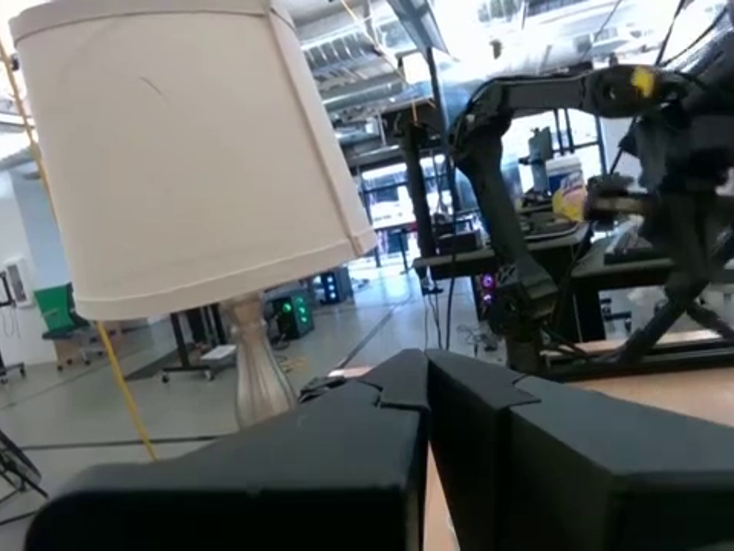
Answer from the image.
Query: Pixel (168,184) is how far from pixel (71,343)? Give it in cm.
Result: 614.3 cm
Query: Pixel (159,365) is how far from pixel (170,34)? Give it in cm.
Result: 494.9 cm
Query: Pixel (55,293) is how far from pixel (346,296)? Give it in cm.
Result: 321.5 cm
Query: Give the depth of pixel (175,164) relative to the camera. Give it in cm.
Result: 32.2 cm
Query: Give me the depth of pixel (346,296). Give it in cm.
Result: 554.8 cm
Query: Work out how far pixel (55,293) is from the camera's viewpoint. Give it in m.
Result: 5.474 m
